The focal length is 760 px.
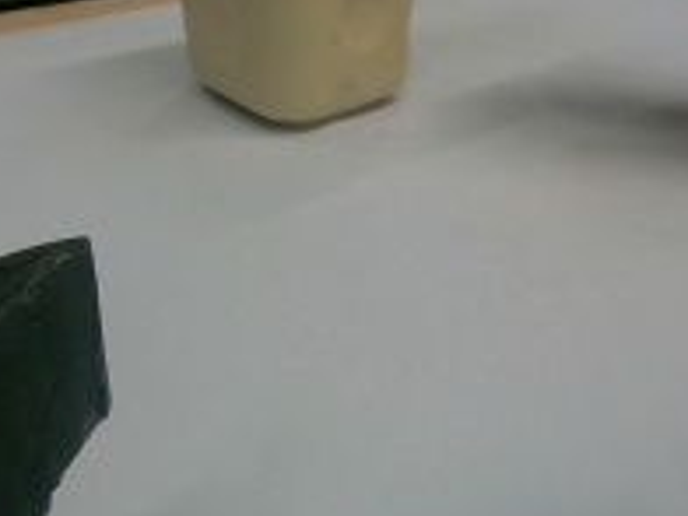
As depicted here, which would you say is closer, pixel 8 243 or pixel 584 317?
pixel 584 317

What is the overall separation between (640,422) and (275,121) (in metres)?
0.204

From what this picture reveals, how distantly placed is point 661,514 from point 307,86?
21.3 centimetres

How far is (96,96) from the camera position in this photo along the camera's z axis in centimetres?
35.1

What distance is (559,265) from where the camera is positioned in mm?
252

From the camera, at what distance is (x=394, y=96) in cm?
36.2

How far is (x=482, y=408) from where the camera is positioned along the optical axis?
0.645 feet

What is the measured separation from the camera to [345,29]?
1.018 feet

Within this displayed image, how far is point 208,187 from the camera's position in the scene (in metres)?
0.285

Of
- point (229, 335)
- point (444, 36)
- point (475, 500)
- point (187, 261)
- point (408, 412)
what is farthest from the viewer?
point (444, 36)

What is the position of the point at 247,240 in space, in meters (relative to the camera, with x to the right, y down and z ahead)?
(-0.032, -0.006, 0.258)

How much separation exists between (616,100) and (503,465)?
25.0cm

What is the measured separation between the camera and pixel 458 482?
177 mm

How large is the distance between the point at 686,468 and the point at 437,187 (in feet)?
0.471

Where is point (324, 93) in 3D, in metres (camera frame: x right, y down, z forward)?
(-0.008, -0.069, 0.320)

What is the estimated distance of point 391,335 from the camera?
0.723 feet

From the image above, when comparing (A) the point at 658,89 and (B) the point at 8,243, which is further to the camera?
(A) the point at 658,89

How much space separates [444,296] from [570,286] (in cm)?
4.3

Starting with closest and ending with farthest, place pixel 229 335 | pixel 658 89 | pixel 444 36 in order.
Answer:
pixel 229 335 < pixel 658 89 < pixel 444 36

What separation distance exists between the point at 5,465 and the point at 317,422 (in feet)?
0.400

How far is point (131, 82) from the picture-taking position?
0.365m

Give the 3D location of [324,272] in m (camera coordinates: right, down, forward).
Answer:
(-0.006, 0.004, 0.244)

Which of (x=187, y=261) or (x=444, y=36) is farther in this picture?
(x=444, y=36)
